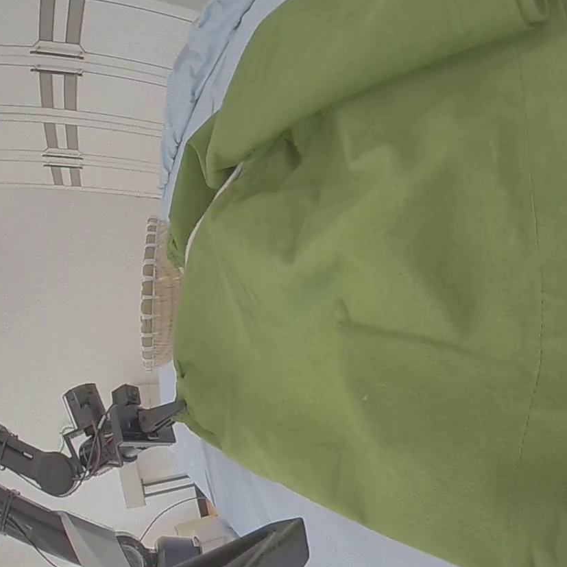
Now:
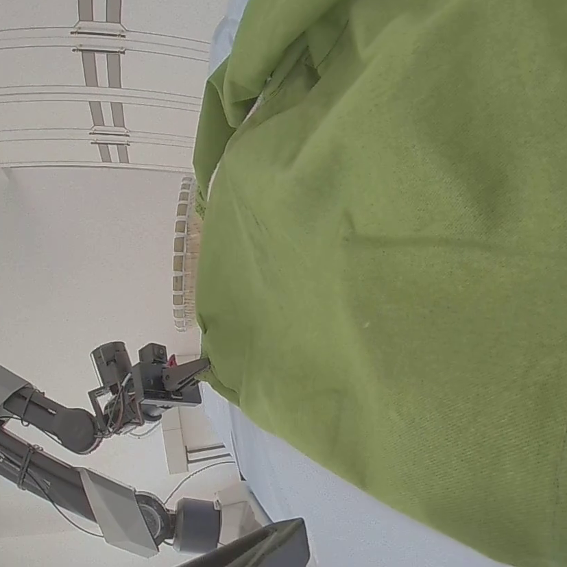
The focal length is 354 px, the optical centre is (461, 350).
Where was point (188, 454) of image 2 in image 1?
[145, 487]
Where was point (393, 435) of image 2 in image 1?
[389, 484]
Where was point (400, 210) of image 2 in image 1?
[387, 312]
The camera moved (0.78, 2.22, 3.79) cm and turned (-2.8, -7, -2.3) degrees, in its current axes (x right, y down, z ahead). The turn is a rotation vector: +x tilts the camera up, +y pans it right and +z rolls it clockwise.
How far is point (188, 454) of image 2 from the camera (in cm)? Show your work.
Match in image 1: (145, 487)
Lens distortion: too large to triangulate
Depth: about 269.0 cm
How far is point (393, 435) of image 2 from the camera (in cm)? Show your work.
Match in image 1: (389, 484)
Lens distortion: too large to triangulate
Depth: about 11.8 cm
